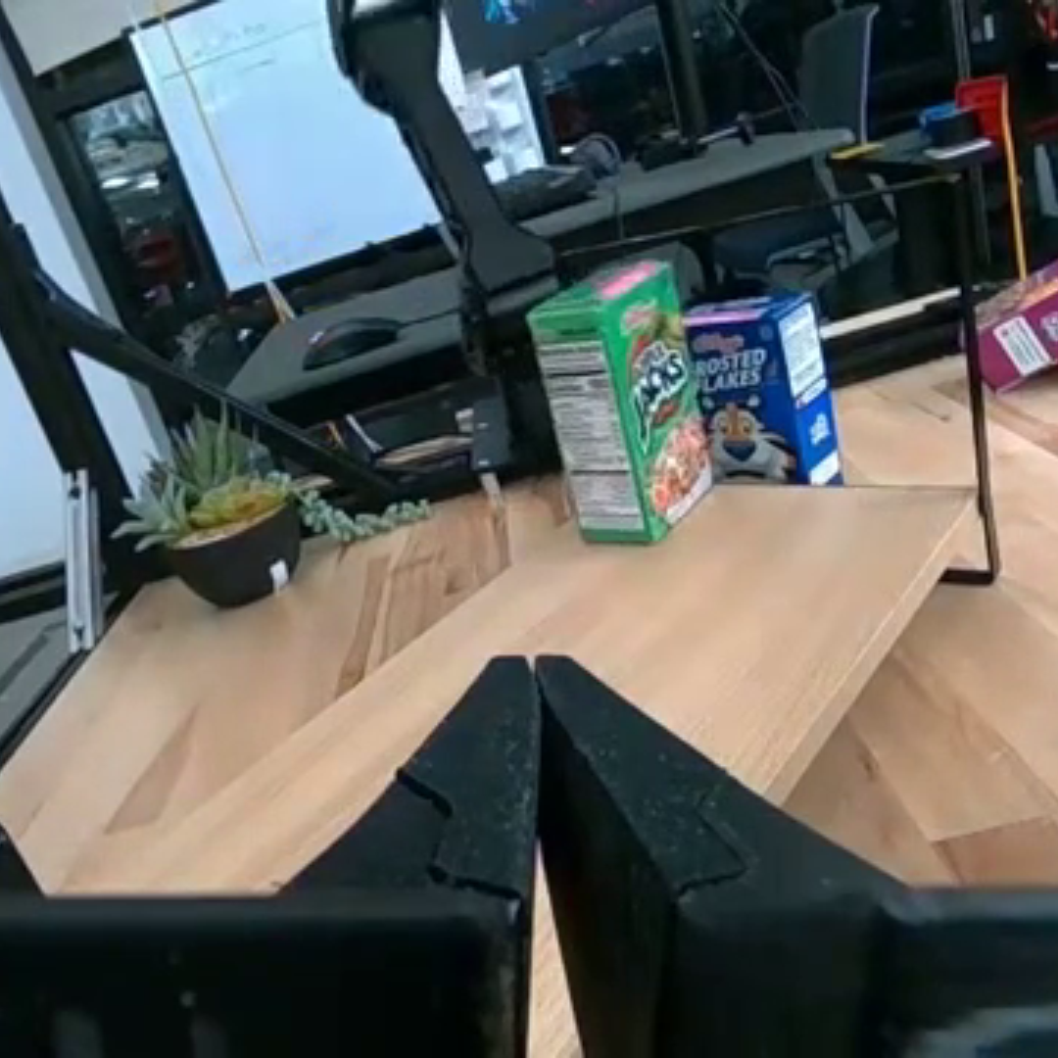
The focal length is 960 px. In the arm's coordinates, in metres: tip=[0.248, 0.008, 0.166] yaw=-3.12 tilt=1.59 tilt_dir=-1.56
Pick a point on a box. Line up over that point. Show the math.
Box: pixel (603, 327)
Going straight down, the gripper lands: below the image
Gap right in the image ≈ 0.056 m
Gap up in the image ≈ 0.340 m
Image right, in the arm's axes = (cos(yaw), sin(yaw)) = (cos(-3.12), sin(-3.12)) = (-1.000, -0.022)
Image up, in the arm's axes = (-sin(yaw), cos(yaw)) = (0.022, -1.000)
Move = gap right × image right + gap up × image up = 0.056 × (-1.000, -0.022) + 0.340 × (0.022, -1.000) = (-0.049, -0.341) m
Goal = tip + move = (0.248, 0.008) + (-0.049, -0.341) = (0.199, -0.333) m
Length of the move = √((-0.049)² + (-0.341)²) = 0.345 m
Lined up already (within 0.02 m)? 0.345 ≥ 0.02, so no
